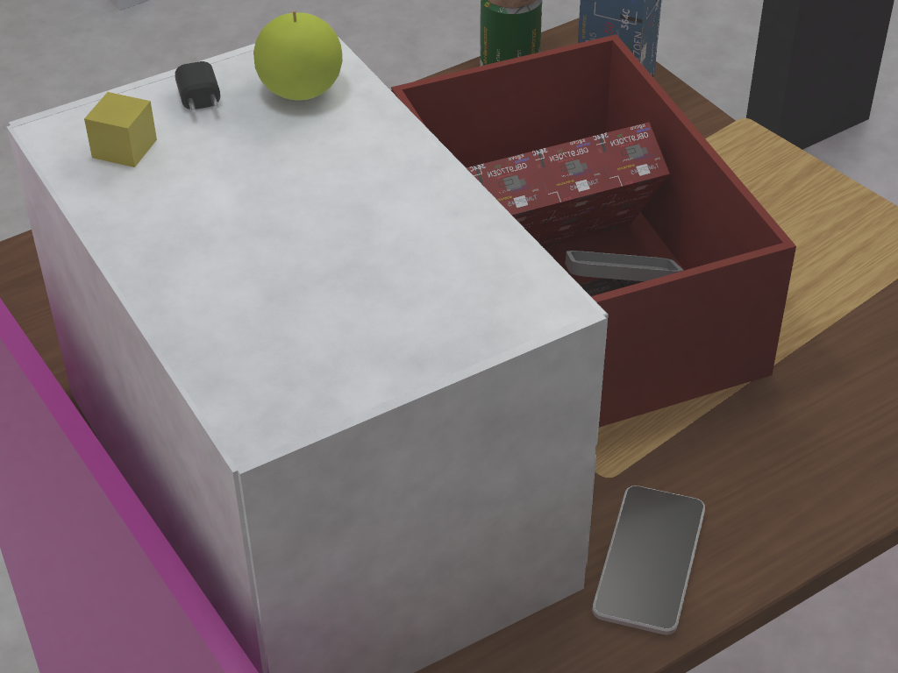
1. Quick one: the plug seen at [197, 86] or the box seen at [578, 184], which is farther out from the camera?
The box is the more distant one.
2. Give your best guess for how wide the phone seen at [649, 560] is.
That'd be about 0.07m.
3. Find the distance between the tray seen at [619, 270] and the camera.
Estimated at 1.53m.
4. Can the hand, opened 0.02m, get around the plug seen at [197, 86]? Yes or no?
No
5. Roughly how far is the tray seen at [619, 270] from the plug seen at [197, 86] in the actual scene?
Roughly 0.43m.
